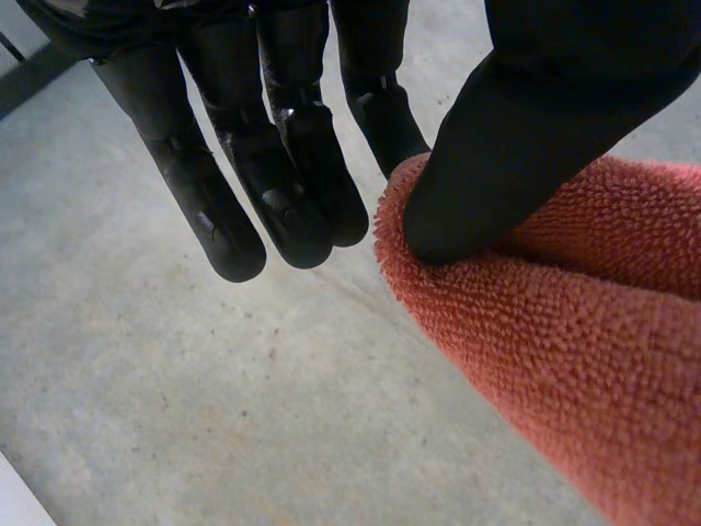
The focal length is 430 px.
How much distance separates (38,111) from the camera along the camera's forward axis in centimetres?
102.7

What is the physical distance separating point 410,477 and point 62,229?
32.36 inches

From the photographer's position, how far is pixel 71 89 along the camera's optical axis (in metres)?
1.044

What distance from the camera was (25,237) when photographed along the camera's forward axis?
0.882 m

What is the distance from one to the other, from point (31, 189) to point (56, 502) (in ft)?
2.123

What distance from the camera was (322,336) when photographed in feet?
2.386

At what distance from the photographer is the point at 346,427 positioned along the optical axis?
66.2 centimetres

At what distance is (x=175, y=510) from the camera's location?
25.16 inches

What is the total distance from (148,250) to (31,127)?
496 mm

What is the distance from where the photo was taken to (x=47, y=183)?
3.061ft

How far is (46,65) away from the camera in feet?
3.323

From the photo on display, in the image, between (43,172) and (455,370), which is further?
(43,172)

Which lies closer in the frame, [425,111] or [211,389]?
[211,389]

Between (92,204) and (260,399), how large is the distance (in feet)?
1.848

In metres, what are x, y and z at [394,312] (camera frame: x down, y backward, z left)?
(0.078, -0.732, -0.074)

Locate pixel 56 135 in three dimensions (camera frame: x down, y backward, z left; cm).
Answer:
(-30.5, -98.8, 68.4)

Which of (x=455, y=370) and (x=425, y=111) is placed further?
(x=425, y=111)

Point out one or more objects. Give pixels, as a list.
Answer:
- towel (570, 363)
